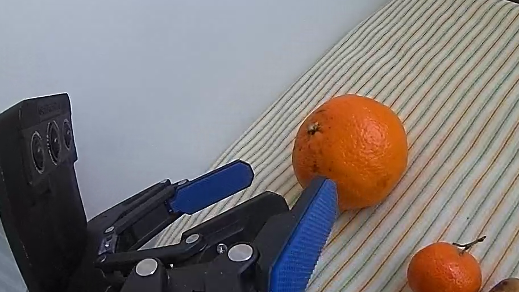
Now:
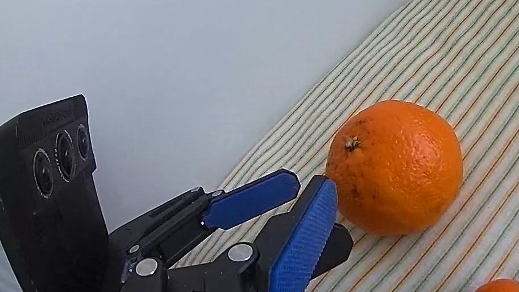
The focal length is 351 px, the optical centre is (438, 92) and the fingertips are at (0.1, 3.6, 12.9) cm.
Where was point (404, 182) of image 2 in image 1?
[354, 157]
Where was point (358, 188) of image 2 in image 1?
[317, 163]
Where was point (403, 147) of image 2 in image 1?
[354, 128]
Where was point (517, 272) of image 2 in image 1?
[456, 241]
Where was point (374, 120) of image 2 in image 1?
[332, 108]
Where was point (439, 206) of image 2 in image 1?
[385, 180]
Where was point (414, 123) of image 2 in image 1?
[364, 109]
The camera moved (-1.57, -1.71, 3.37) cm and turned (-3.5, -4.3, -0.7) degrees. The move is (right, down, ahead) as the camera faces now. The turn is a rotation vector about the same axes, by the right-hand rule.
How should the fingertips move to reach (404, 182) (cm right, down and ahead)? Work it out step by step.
In image 1: (354, 157)
Lens distortion: small
Corrected for the turn = (354, 157) rotated by (3.5, 4.3, 0.7) degrees = (381, 133)
Parallax in y = 133 − 182 = -49 px
Pixels from centre = 133 − 92 = 41 px
Depth = (focal length × move down − pixels from centre × move ahead) / parallax = (351 × (-1.71) − 41 × 3.37) / (-49) = (-600.21 − 138.17) / (-49) = -738.38 / (-49) = 15.1 cm
Right of the camera = (x − centre x) × depth / focal length = (404 − 438) × 15.1 / 351 = -1.5 cm
Down from the camera = (y − centre y) × depth / focal length = (182 − 92) × 15.1 / 351 = 3.9 cm
Offset = (right, down, depth) − fingertips = (-1.5, 3.9, 15.1) − (0.1, 3.6, 12.9) = (-1.6, 0.3, 2.2) cm
If I closed now, would that point be between the fingertips? no
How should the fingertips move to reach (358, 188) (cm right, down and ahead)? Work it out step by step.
In image 1: (317, 163)
Lens distortion: small
Corrected for the turn = (317, 163) rotated by (3.5, 4.3, 0.7) degrees = (346, 138)
Parallax in y = 138 − 188 = -50 px
Pixels from centre = 138 − 92 = 46 px
Depth = (focal length × move down − pixels from centre × move ahead) / parallax = (351 × (-1.71) − 46 × 3.37) / (-50) = (-600.21 − 155.02) / (-50) = -755.23 / (-50) = 15.1 cm
Right of the camera ≈ -3.6 cm
Down from the camera ≈ 4.3 cm
Offset = (right, down, depth) − fingertips = (-3.6, 4.3, 15.1) − (0.1, 3.6, 12.9) = (-3.7, 0.7, 2.2) cm
If I closed now, would that point be between the fingertips? no
